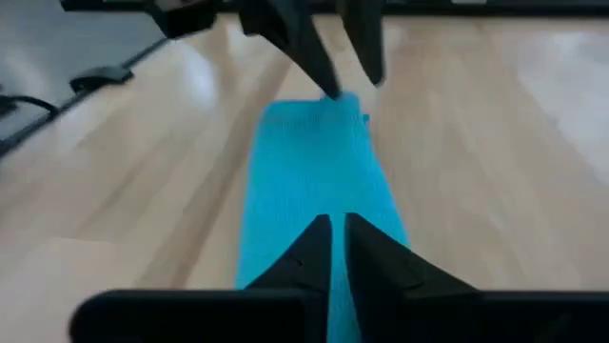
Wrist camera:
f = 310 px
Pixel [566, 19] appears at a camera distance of 45.3 cm.
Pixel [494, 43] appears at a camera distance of 38.8 cm.
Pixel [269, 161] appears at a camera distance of 21.2 cm.
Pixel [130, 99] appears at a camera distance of 29.7 cm.
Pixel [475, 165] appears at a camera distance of 21.1 cm.
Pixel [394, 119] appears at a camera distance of 25.7 cm.
